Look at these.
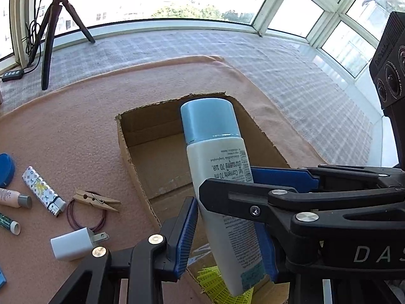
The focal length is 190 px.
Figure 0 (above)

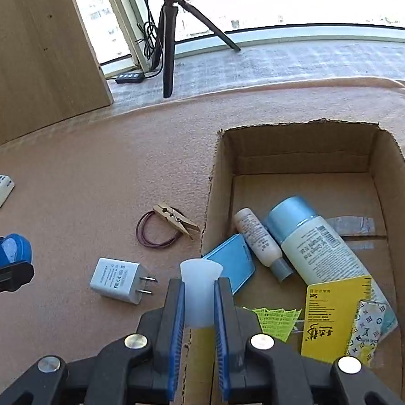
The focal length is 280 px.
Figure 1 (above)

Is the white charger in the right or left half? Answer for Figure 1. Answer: left
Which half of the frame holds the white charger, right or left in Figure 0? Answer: left
